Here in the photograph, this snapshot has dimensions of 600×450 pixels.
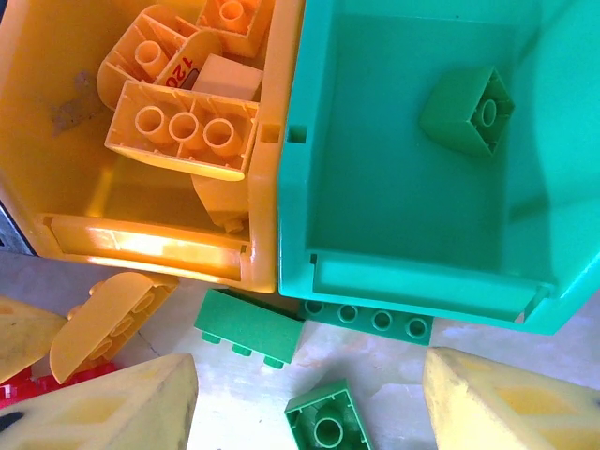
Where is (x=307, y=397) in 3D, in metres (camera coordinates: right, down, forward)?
(0.003, 0.082, 0.174)

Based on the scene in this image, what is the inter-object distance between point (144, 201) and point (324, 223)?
0.104 meters

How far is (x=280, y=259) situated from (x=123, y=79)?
121 millimetres

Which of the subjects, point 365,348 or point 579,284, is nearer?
point 579,284

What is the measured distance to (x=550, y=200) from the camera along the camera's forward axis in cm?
15.3

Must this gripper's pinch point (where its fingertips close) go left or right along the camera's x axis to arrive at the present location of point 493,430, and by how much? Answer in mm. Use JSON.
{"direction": "right", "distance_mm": 30}

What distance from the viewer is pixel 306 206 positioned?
5.14 inches

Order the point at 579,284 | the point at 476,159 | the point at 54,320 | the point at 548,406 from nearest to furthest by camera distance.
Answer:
the point at 548,406 < the point at 579,284 < the point at 54,320 < the point at 476,159

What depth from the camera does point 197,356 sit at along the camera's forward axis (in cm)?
19.6

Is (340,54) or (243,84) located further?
(340,54)

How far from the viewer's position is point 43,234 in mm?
165

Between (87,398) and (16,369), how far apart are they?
13.7cm

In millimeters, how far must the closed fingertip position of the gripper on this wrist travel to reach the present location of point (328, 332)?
102

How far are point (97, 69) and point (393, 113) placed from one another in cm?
15.9

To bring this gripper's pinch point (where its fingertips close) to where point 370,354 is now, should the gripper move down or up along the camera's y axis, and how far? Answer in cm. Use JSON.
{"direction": "down", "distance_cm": 3.0}

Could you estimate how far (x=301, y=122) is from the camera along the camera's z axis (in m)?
0.127

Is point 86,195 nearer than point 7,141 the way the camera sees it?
No

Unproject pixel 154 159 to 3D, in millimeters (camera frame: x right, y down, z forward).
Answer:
(-65, -29, 159)

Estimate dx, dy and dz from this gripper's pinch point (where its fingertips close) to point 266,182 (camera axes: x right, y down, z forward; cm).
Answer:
(-1.4, -5.1, 3.3)

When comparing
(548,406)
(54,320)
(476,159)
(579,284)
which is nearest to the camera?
(548,406)

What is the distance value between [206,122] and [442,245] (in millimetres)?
132

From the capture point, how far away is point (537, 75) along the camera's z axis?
0.576 ft

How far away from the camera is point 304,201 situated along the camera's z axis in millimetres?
128

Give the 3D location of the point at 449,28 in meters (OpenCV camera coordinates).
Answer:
(0.085, -0.114, 0.208)

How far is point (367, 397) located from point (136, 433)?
0.146 metres

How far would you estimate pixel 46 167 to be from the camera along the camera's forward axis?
0.165 meters

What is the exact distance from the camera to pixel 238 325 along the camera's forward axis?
6.55 inches
